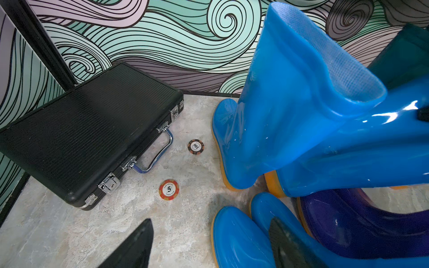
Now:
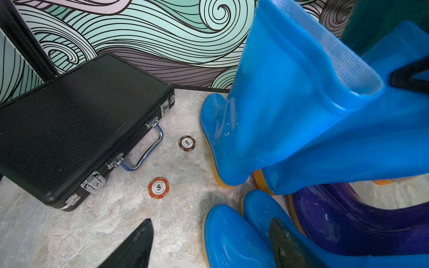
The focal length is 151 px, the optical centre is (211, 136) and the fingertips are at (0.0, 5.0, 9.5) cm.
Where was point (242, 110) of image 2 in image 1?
[249, 115]
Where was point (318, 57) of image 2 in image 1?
[317, 66]
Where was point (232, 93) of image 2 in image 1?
[242, 99]
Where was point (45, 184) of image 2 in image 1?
[67, 184]
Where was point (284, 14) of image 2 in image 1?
[288, 25]
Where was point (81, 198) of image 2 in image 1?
[98, 198]
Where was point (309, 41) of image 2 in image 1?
[312, 49]
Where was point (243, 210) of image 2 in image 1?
[251, 212]
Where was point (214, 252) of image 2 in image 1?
[223, 253]
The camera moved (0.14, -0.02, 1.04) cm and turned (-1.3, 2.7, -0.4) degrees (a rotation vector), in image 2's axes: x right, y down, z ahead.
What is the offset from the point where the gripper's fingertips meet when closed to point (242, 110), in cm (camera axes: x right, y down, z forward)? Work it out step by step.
Same point in image 1: (249, 115)
Lens distortion: small
Corrected for the turn = (249, 115) rotated by (1.3, -2.7, 0.4) degrees = (242, 112)
Parallax in y = 112 - 110 = 2 px, too small to triangulate
Depth by eye: about 19.8 cm
Right of the camera: about 4.0 cm
Down from the camera: about -3.2 cm
From the fingertips = (right, down, depth) - fingertips = (4.0, -3.2, 19.8) - (0.0, 5.0, 9.5) = (4.0, -8.2, 10.3) cm
Between the fingers? no
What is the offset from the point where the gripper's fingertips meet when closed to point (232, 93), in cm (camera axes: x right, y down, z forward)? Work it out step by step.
Same point in image 1: (242, 99)
Lens distortion: small
Corrected for the turn = (242, 99) rotated by (1.3, -2.7, 0.4) degrees = (235, 96)
Parallax in x = 235 - 232 = 3 px, too small to triangulate
Depth by eye: about 21.9 cm
Right of the camera: about 3.0 cm
Down from the camera: about -5.8 cm
From the fingertips = (right, down, depth) - fingertips = (3.0, -5.8, 21.9) - (0.0, 5.0, 9.5) = (3.0, -10.8, 12.4) cm
Between the fingers? no
